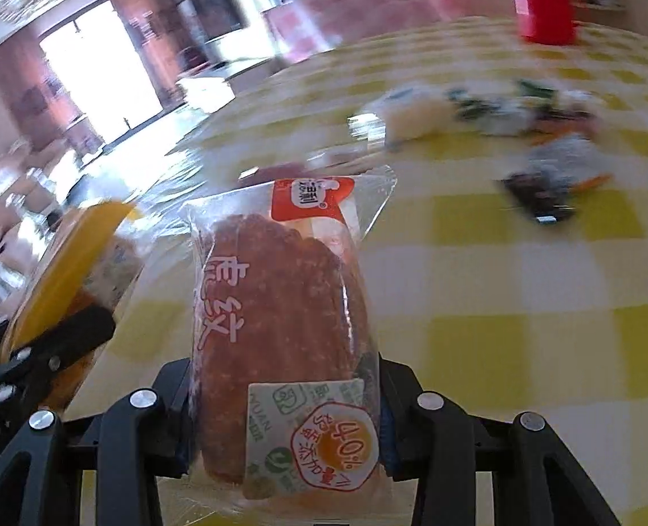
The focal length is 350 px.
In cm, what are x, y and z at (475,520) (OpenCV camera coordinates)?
(2.7, 4.4, 4.4)

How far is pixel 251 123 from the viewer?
0.509 meters

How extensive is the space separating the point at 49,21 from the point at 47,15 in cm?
10.6

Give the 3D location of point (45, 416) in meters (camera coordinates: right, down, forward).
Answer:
(-0.064, 0.038, 0.058)

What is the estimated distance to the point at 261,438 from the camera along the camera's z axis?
0.072 meters

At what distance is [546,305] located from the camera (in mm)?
166

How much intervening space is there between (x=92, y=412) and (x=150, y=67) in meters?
5.257

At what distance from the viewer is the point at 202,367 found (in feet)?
0.265

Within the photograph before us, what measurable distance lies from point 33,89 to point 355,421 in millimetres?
5518

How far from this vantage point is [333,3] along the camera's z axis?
3.285ft

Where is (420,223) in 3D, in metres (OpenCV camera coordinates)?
(0.069, -0.028, 0.243)

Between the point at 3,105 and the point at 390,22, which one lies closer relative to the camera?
the point at 390,22

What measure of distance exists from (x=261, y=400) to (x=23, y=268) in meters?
2.368

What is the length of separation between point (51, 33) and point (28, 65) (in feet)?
1.816

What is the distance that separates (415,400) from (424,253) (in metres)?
0.155

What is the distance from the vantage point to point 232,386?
0.078m

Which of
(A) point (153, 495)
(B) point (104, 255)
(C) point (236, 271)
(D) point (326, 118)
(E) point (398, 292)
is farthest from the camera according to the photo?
(D) point (326, 118)

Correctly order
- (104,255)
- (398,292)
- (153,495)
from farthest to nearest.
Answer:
(398,292) > (104,255) > (153,495)

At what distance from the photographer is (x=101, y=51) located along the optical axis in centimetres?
344.6

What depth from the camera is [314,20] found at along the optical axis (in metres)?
1.018

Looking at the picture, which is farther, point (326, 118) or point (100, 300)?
point (326, 118)

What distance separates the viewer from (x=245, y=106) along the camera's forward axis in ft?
1.959

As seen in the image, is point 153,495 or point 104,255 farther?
point 104,255
